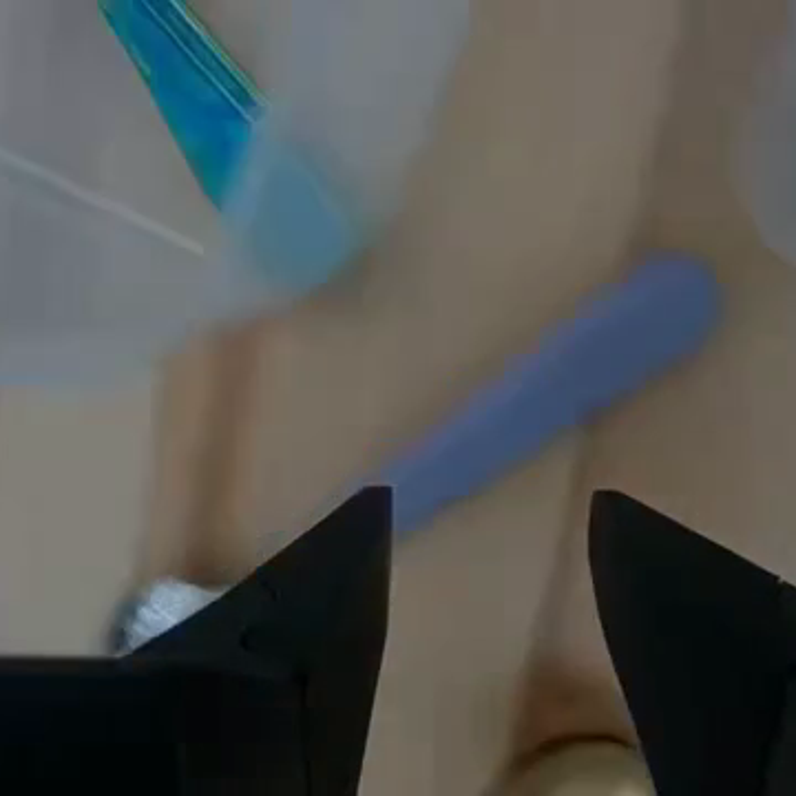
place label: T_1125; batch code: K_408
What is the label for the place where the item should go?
The place label is T_1125.
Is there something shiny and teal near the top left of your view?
Yes, a shiny teal object is visible near the top left.
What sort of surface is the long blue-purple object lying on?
A beige or tan surface
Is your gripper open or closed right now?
Your gripper is open, with a gap between its two black jaws.
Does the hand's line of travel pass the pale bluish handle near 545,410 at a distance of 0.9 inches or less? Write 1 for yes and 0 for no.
1
